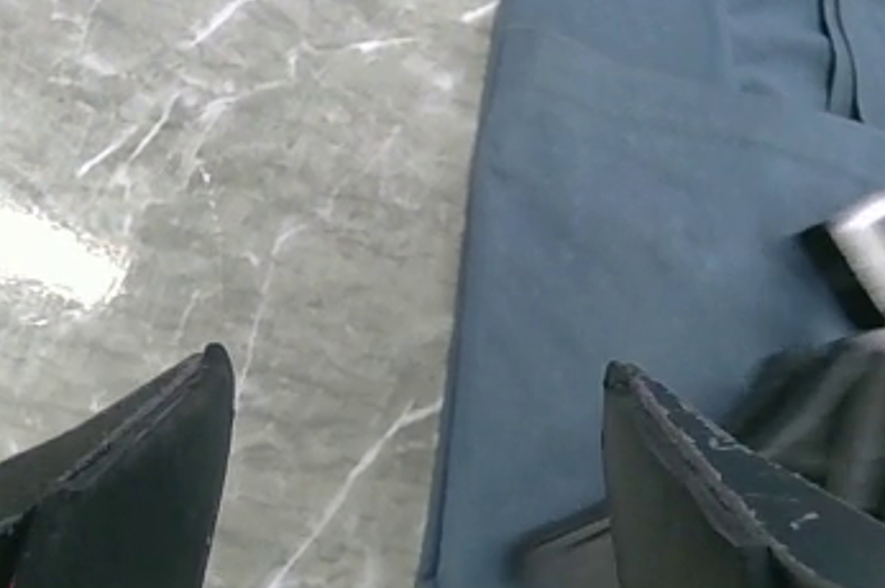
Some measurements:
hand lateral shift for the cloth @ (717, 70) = right: 11.3 centimetres
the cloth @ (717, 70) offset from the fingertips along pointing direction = 25.0 centimetres
